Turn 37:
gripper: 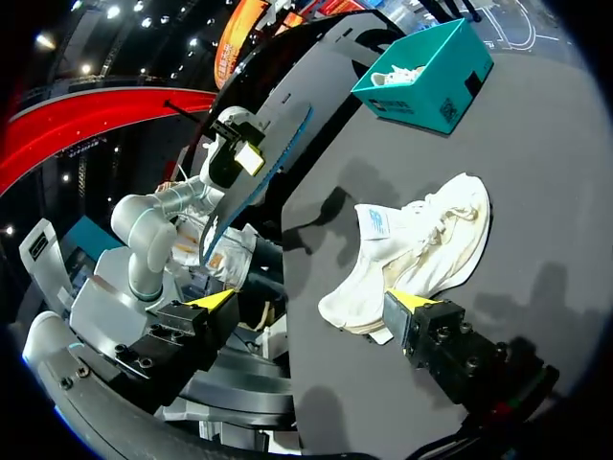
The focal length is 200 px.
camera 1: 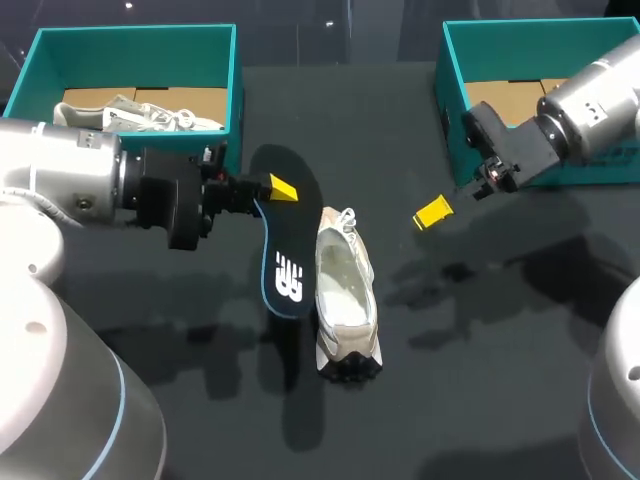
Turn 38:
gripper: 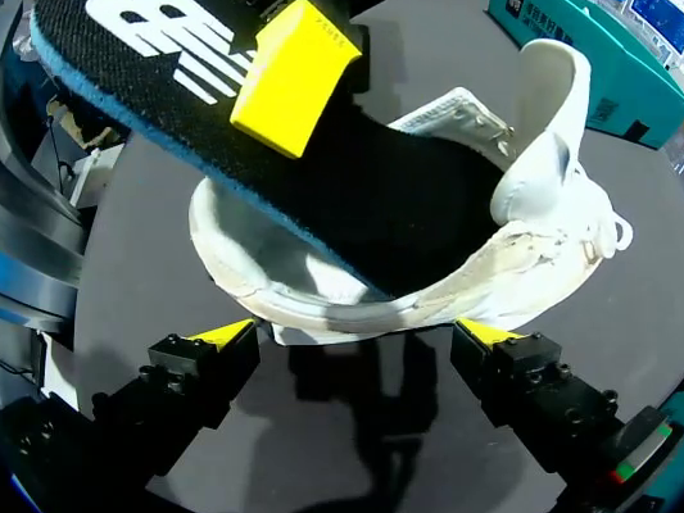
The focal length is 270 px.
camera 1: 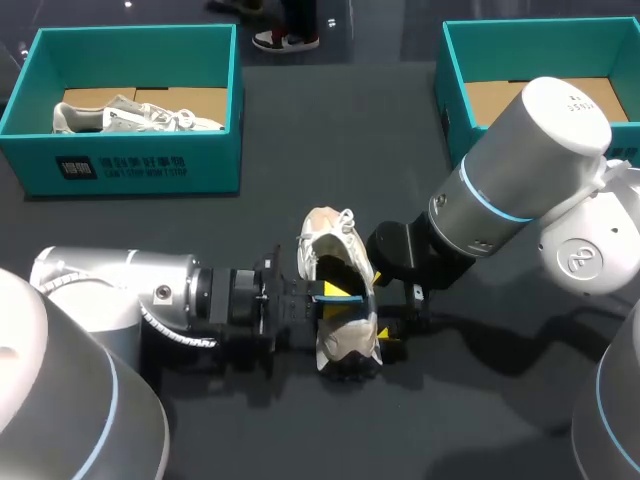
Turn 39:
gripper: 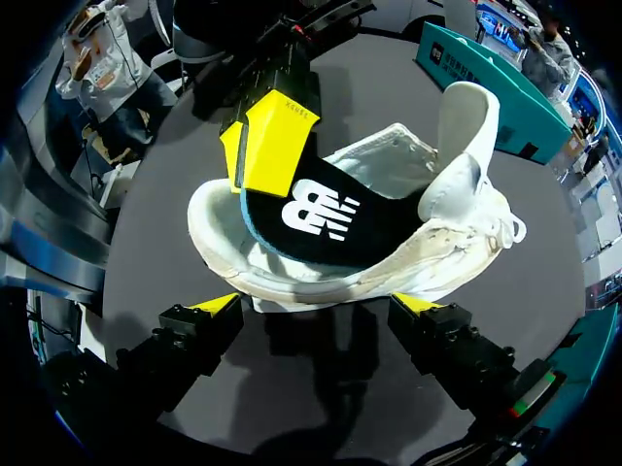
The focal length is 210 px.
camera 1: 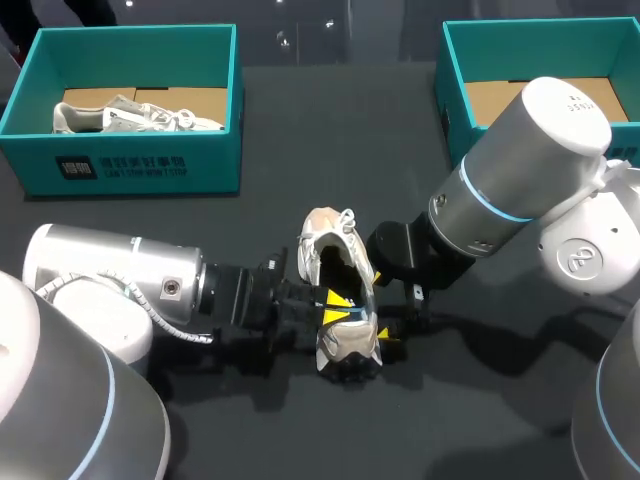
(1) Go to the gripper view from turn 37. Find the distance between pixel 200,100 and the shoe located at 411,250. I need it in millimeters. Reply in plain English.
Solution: About 5973 mm, straight-line.
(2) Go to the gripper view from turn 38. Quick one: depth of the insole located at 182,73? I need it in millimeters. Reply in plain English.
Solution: It's 42 mm away.
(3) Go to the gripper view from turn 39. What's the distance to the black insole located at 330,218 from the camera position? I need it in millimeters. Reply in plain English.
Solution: 107 mm, roughly.
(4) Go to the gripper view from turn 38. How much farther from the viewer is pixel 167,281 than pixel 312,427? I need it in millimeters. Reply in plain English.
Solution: 40 mm, approximately.
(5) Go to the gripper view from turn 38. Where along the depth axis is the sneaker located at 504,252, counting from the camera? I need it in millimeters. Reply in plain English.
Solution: It's roughly 82 mm from the lens.
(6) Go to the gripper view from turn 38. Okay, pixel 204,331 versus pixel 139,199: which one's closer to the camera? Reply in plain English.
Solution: pixel 204,331
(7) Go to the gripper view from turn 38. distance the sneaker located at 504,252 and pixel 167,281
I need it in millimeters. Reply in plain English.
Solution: Somewhere around 241 mm.
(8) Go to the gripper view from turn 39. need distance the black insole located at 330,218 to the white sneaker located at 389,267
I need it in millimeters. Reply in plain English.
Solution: 39 mm or so.
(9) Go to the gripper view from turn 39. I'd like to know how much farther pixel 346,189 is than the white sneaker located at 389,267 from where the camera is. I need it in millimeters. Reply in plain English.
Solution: Pixel 346,189 is farther by 20 mm.
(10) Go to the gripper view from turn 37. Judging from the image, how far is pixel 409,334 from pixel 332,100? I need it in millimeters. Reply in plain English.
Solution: Looks like 2738 mm.
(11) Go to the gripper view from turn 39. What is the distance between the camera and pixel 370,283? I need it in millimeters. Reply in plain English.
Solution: The camera is 98 mm from pixel 370,283.
